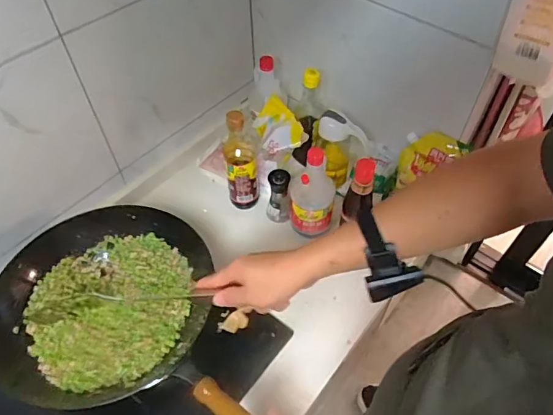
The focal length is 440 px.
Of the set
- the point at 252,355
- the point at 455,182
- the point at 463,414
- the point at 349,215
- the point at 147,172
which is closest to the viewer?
the point at 463,414

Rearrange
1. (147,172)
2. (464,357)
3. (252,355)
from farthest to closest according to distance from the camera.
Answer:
1. (147,172)
2. (252,355)
3. (464,357)

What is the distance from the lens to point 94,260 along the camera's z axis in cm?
80.6

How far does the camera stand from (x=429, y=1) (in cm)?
68.2

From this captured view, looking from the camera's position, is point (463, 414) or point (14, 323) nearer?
point (463, 414)

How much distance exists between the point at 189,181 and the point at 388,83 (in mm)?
525

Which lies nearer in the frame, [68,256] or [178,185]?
[68,256]

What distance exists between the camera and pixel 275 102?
972 mm

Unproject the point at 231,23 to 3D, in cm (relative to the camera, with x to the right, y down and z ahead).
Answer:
(-9.6, -40.4, 96.2)

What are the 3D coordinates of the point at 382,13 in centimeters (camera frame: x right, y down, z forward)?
(18.8, -34.1, 74.8)

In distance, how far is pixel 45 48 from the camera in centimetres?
68.8

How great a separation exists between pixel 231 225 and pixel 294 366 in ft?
1.192

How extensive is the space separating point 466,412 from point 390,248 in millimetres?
218

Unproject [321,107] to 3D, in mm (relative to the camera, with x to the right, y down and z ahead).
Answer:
(107, -231, 1003)

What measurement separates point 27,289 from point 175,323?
9.57 inches

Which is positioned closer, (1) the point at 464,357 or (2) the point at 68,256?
(1) the point at 464,357

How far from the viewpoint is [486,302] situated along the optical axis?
169.7 cm

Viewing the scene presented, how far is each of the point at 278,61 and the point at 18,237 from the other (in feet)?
2.187

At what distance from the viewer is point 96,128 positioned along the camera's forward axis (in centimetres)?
84.8

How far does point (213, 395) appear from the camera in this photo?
1.934 feet

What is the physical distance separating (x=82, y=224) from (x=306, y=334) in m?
0.440

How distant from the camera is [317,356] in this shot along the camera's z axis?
78.9 cm

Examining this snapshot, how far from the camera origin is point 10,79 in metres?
0.679
